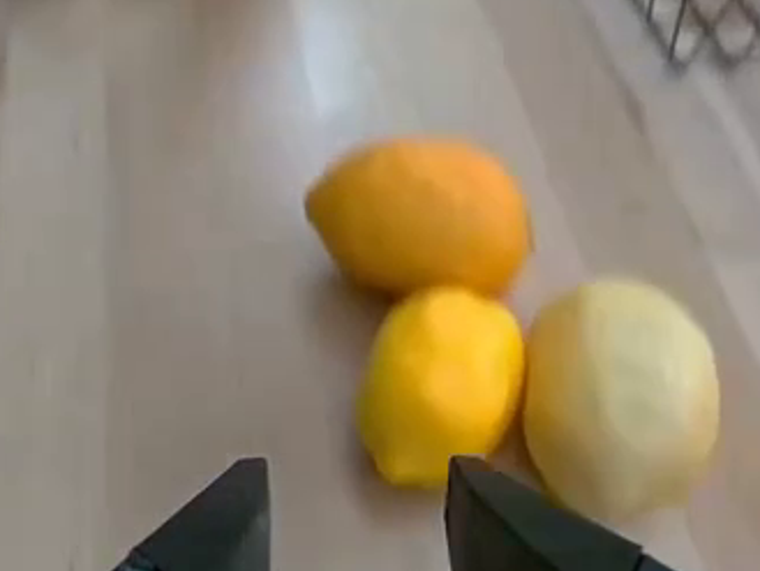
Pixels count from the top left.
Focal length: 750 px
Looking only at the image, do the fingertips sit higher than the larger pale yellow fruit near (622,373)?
No.
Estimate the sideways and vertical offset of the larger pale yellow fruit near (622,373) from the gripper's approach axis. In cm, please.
The sideways and vertical offset from the gripper's axis to the larger pale yellow fruit near (622,373) is 8.6 centimeters right and 2.0 centimeters down.
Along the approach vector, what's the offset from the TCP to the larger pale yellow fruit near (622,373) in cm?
In the gripper's forward direction, the gap from the tips to the larger pale yellow fruit near (622,373) measures 10.3 centimeters.
